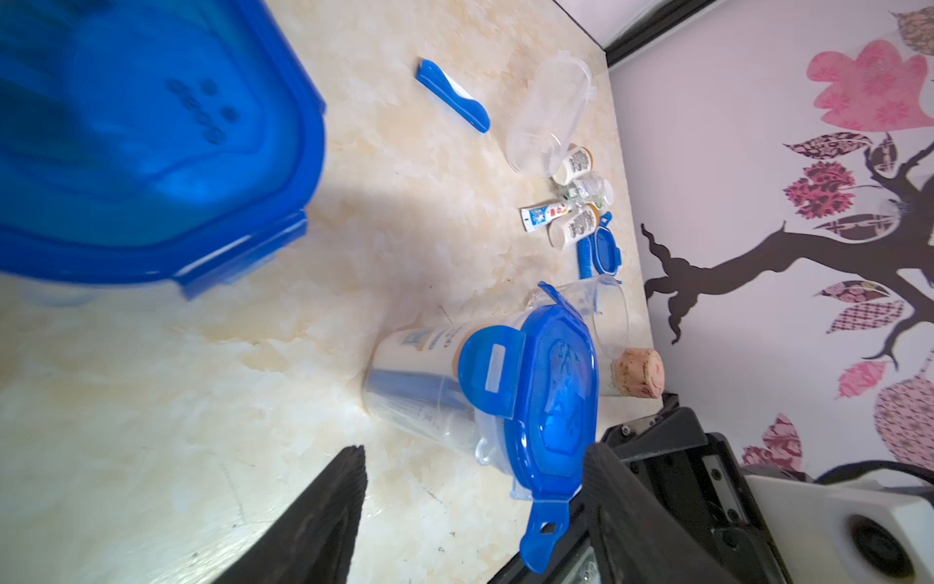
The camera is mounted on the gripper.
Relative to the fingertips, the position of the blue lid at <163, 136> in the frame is higher.
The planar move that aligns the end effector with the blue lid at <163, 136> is 69 millimetres to the left and 82 millimetres up.
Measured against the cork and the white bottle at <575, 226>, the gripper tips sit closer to the cork.
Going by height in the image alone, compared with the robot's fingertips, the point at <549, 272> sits higher.
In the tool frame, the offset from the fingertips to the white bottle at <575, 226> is 146 millimetres to the right, 55 millimetres down and 375 millimetres forward.
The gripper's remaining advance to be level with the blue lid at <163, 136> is 16 millimetres.
